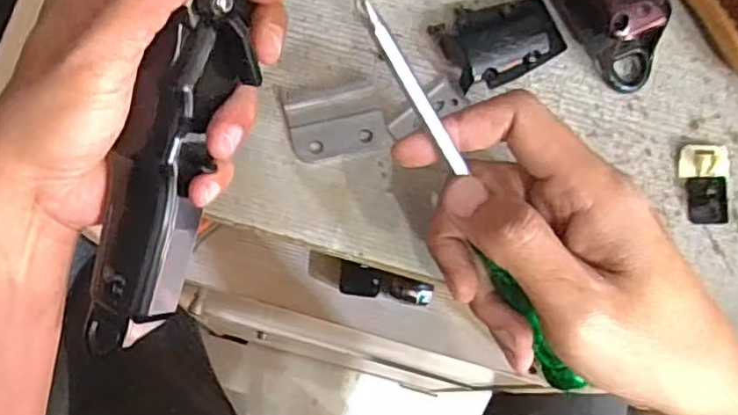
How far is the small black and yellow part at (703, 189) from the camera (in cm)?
31.2
